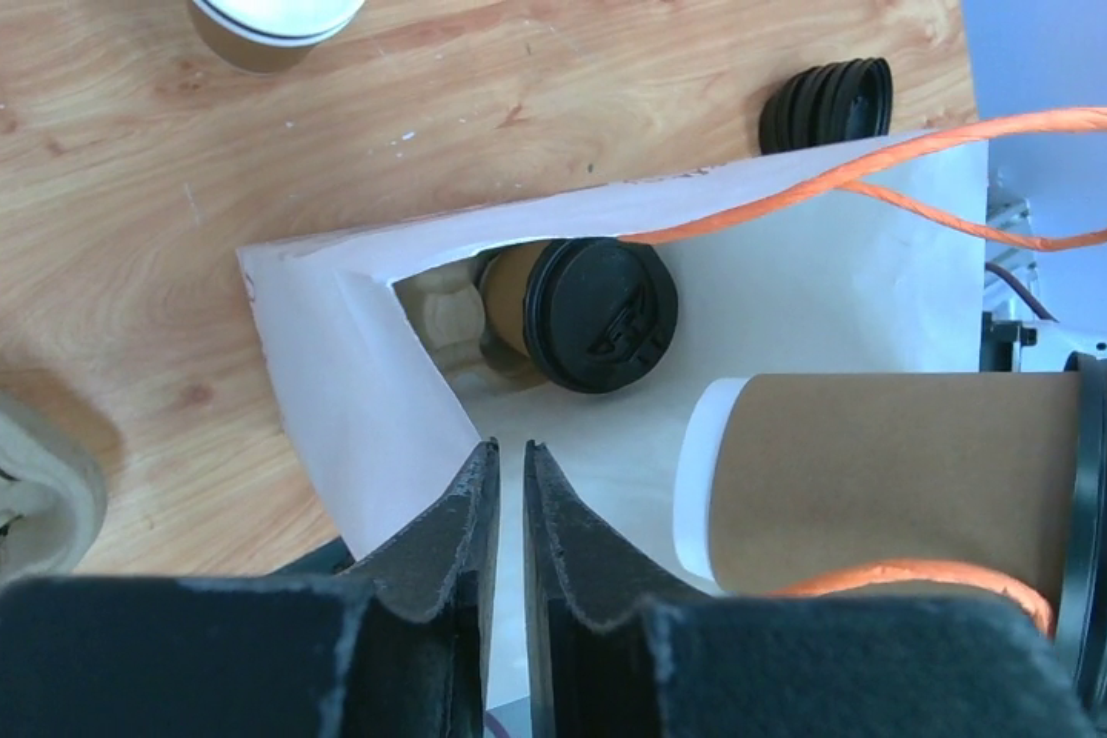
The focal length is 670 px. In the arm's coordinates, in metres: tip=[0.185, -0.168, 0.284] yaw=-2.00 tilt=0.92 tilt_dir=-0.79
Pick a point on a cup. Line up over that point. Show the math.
Cup: at (259, 31)
Where the gripper would land: (314, 378)
Gap right in the image ≈ -0.039 m
Gap up in the image ≈ 0.154 m
Image right, in the arm's axes = (cos(yaw), sin(yaw)) = (cos(-2.00), sin(-2.00)) = (-0.416, -0.909)
Image up, in the arm's axes = (-sin(yaw), cos(yaw)) = (0.909, -0.416)
Move = gap right × image right + gap up × image up = -0.039 × (-0.416, -0.909) + 0.154 × (0.909, -0.416) = (0.156, -0.029) m
New position = tip + move = (0.185, -0.168) + (0.156, -0.029) = (0.341, -0.197) m
Length of the move = √(0.156² + (-0.029)²) = 0.159 m
Lined up before the move (within 0.02 m)? 0.159 ≥ 0.02, so no
